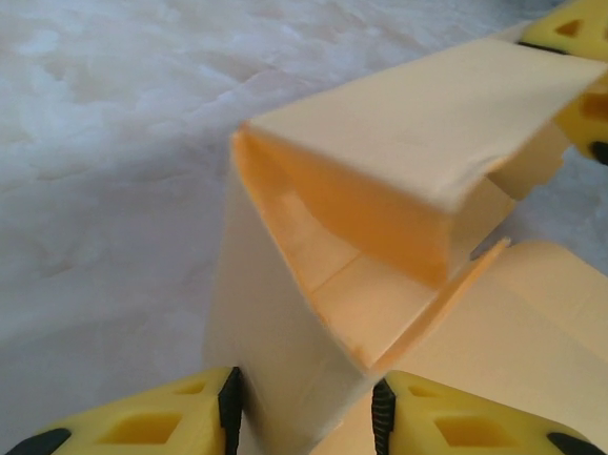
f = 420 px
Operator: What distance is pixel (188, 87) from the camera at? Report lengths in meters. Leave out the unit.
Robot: 0.229
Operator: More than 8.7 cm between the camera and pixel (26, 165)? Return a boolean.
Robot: true
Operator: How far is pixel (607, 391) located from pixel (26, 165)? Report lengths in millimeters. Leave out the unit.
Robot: 269
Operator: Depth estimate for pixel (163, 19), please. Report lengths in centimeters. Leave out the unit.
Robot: 25.9
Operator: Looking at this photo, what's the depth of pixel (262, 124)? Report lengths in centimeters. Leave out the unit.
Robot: 6.6
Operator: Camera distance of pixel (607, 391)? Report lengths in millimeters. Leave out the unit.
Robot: 181
